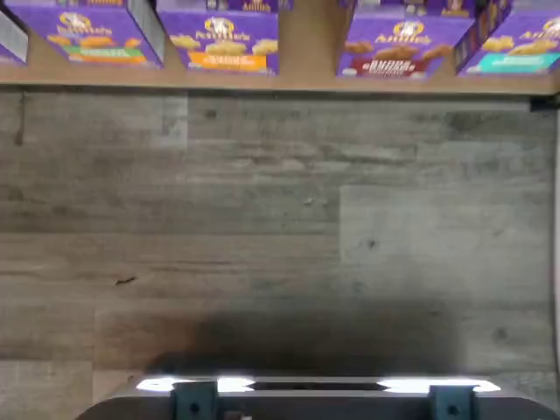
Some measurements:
The picture puts pixel (x=313, y=68) at a depth of 798 mm.
The z-distance from the camera to pixel (x=234, y=255) is 842 mm.
The distance separating pixel (x=206, y=235) and pixel (x=367, y=272) is roughly 263 mm.
The picture puts pixel (x=333, y=132) at a depth of 860 mm.
The distance from the camera to pixel (x=206, y=235) is 844 mm.
